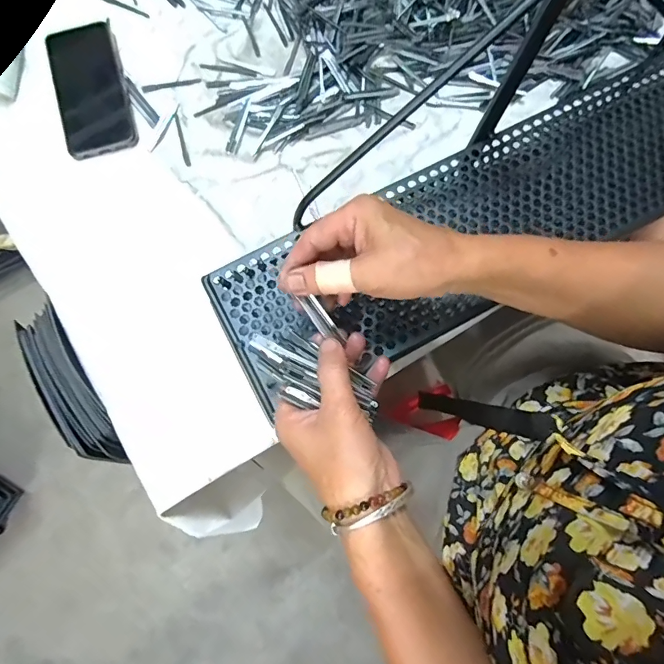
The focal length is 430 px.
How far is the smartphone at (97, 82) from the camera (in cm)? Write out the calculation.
Edges: (75, 27), (105, 154)
Physical size across the view: about 14.9 cm
Size in the image = sqrt((105 - 75)^2 + (154 - 27)^2) = 130 px
Distance = focal length * physical size / size in the image = 430 * 14.9 / 130 = 49.3 cm
